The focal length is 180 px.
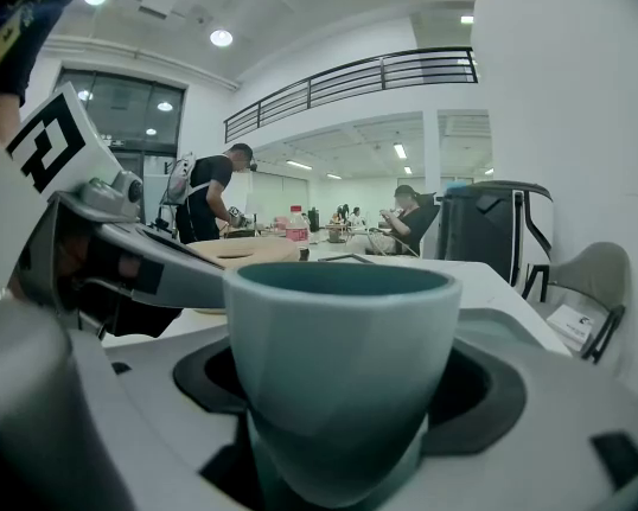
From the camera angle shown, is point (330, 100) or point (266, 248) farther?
point (330, 100)

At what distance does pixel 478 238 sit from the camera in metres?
0.799

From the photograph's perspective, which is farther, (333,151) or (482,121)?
(333,151)

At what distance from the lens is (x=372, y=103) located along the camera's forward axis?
2179 millimetres

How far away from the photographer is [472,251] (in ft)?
2.760

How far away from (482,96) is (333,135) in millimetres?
2742

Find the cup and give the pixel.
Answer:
(339, 365)

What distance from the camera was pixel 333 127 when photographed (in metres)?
2.716

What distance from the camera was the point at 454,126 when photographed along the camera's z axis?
2.096 m

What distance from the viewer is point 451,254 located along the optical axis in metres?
1.045

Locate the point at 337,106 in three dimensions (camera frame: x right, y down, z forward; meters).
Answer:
(0.267, -2.610, 2.501)

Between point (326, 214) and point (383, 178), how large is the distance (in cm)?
258.5

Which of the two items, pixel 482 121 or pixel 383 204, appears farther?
pixel 383 204

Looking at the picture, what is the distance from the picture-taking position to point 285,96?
9.997ft

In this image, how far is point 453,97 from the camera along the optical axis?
1.503m

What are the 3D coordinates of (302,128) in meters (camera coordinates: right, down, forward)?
(-0.361, -2.434, 2.965)

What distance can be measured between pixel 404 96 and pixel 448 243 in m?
2.443

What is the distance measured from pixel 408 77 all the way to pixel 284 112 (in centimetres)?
264.4
